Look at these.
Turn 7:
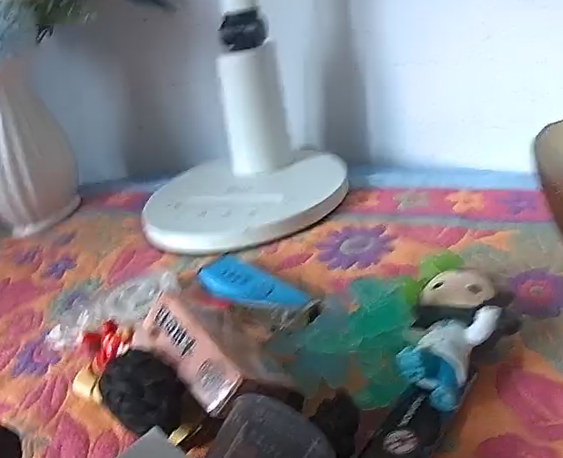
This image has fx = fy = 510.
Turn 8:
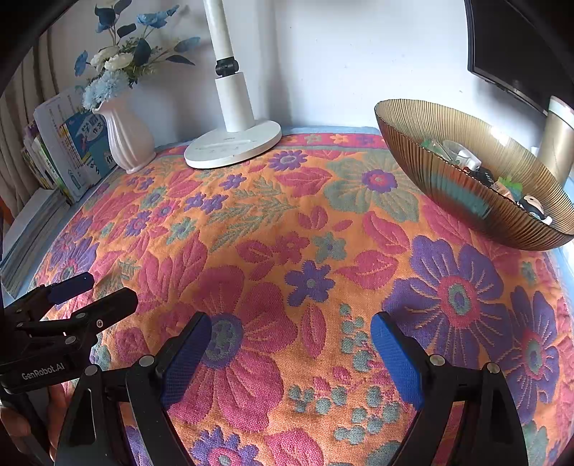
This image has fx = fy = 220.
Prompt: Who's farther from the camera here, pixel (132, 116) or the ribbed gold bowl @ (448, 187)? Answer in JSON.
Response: {"estimate": "pixel (132, 116)"}

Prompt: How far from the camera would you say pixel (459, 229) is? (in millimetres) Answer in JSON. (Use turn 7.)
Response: {"estimate_mm": 299}

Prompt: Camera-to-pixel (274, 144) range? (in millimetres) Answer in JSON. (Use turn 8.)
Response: {"estimate_mm": 274}

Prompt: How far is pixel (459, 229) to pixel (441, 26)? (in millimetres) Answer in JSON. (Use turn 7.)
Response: {"estimate_mm": 175}

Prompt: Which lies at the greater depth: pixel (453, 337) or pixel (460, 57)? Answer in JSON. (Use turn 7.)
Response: {"estimate": "pixel (460, 57)"}

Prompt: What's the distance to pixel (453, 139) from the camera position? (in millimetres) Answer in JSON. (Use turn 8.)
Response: {"estimate_mm": 224}

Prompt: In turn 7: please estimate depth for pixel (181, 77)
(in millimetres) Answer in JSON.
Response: {"estimate_mm": 454}

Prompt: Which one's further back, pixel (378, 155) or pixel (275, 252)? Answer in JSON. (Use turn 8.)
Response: {"estimate": "pixel (378, 155)"}

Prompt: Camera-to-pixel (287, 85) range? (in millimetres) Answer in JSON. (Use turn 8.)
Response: {"estimate_mm": 292}

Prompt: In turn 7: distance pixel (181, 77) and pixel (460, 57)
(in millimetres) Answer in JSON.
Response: {"estimate_mm": 241}

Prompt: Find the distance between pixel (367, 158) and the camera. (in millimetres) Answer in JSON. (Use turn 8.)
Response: {"estimate_mm": 234}

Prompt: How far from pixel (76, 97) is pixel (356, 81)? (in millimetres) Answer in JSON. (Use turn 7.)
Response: {"estimate_mm": 299}

